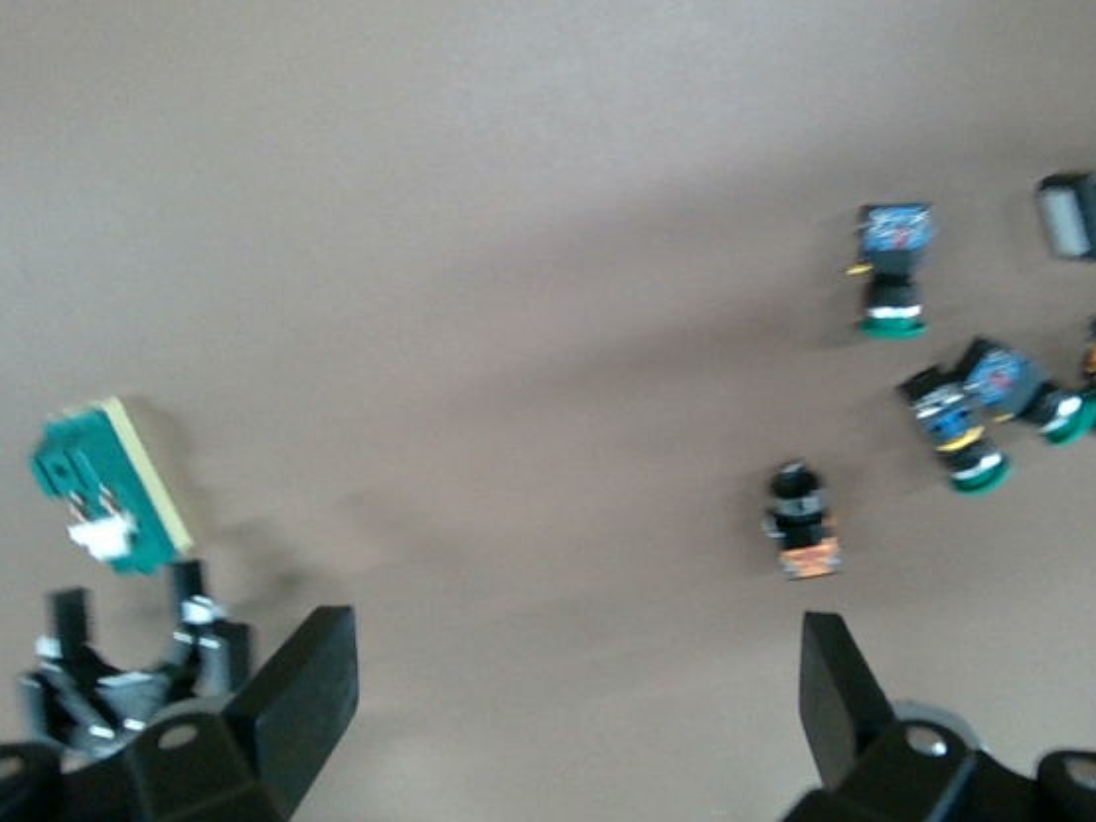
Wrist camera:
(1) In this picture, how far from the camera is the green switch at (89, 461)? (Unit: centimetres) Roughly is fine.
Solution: 50
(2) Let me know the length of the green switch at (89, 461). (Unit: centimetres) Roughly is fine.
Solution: 13
